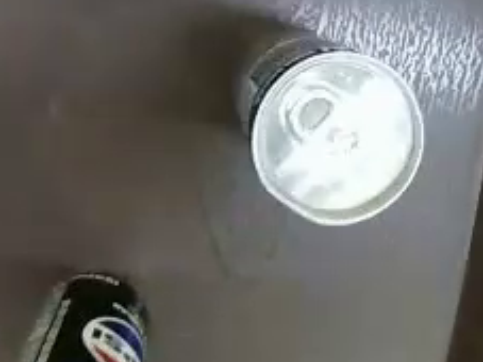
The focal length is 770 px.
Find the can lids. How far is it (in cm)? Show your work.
Location: (335, 133)
Endpoints: (316, 49), (357, 221)
Size in pixels = sqrt((357 - 316)^2 + (221 - 49)^2) = 177 px
Physical size ≈ 5.2 cm
Depth = focal length * physical size / size in pixels = 770 * 5.2 / 177 = 22.6 cm
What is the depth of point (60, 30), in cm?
31.8
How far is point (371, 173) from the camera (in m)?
0.227
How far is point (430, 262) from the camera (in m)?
0.370
